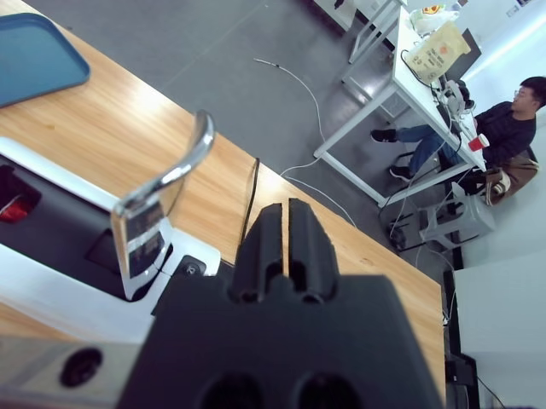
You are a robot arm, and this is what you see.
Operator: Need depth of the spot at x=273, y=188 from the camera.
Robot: 1.9 ft
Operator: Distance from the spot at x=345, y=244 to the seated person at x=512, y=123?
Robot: 6.6 ft
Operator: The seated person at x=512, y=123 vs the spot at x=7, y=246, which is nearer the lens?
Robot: the spot at x=7, y=246
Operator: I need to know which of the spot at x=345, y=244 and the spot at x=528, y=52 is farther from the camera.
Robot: the spot at x=528, y=52
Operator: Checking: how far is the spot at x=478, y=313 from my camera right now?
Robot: 6.1 ft
